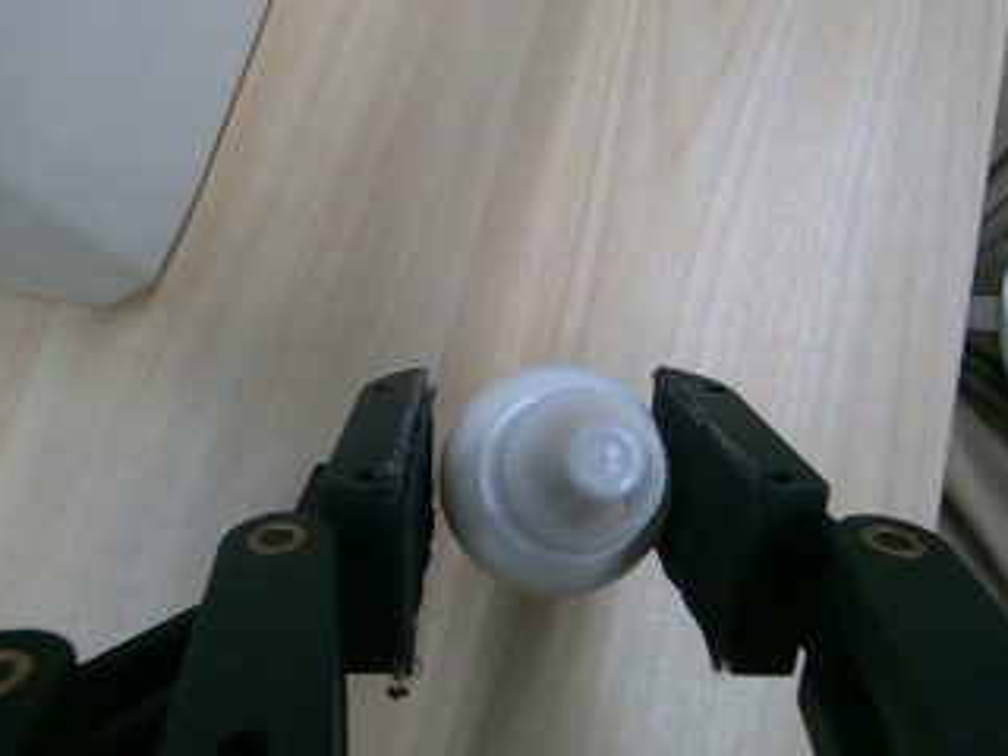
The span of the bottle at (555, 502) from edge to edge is 29 millimeters.
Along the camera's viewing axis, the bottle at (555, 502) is 82 millimeters out.
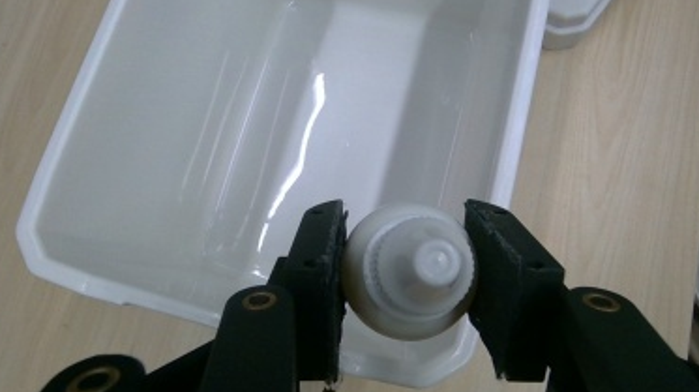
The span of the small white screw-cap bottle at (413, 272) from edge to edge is 28 millimeters.
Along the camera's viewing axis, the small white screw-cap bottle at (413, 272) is 80 millimeters out.
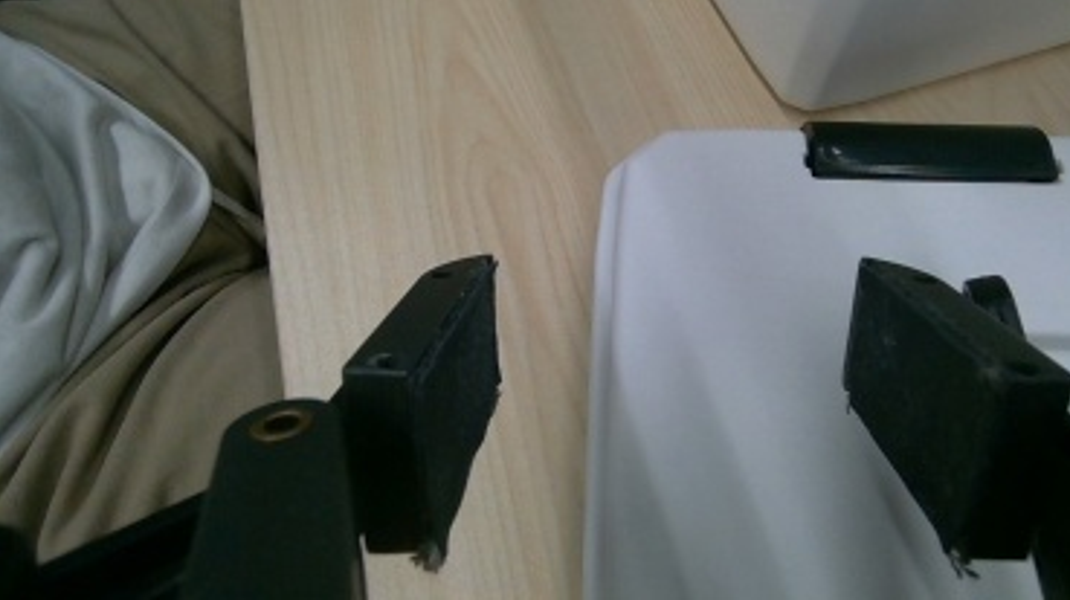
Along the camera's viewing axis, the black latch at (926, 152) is 167 millimeters out.
